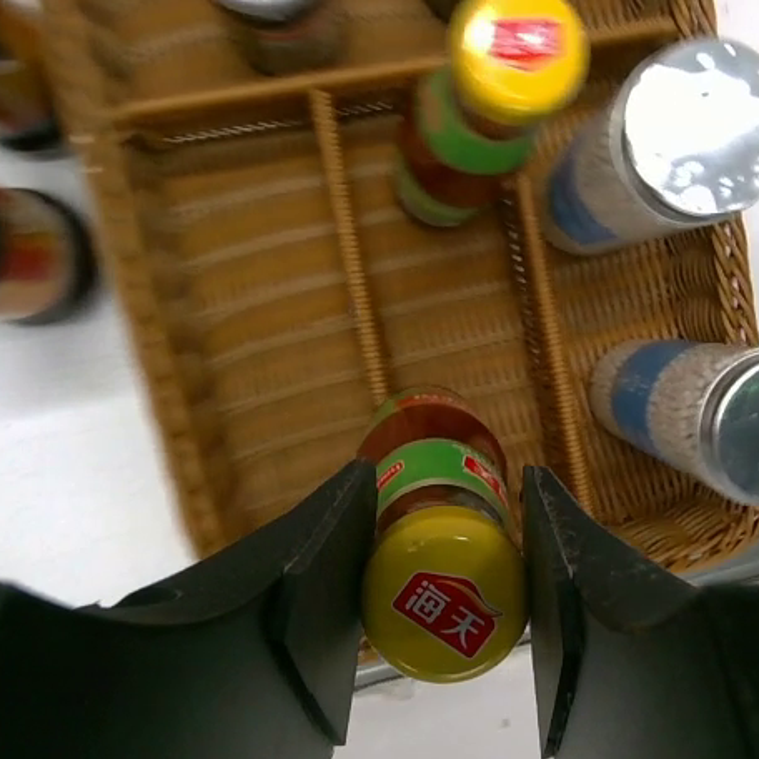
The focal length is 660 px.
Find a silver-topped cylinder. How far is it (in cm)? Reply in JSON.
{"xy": [686, 148], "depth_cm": 21.6}
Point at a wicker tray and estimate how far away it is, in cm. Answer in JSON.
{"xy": [287, 300], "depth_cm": 34.8}
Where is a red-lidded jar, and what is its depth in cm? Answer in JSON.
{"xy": [24, 265], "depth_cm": 25.6}
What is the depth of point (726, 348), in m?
0.267
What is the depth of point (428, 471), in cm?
15.2
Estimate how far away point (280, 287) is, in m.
0.347
